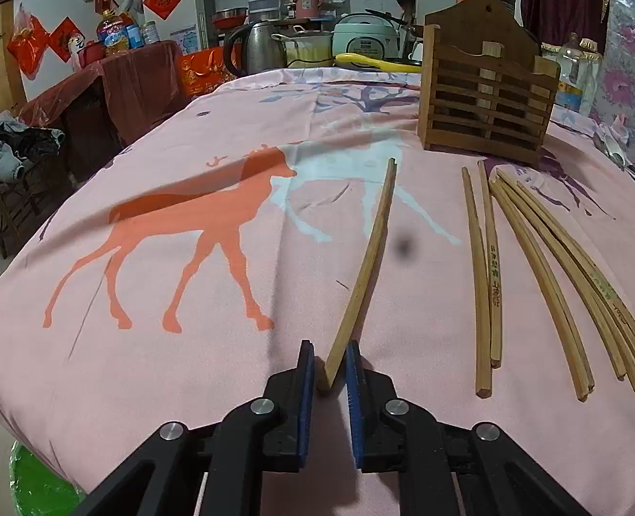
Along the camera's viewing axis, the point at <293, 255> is 0.172 m out.
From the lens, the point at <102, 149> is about 1.766 m away.
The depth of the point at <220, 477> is 0.047 m.
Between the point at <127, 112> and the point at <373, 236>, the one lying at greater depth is the point at <127, 112>.
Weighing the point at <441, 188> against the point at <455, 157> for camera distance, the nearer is the point at <441, 188>.
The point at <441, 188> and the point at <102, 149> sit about 2.502 m from each other.
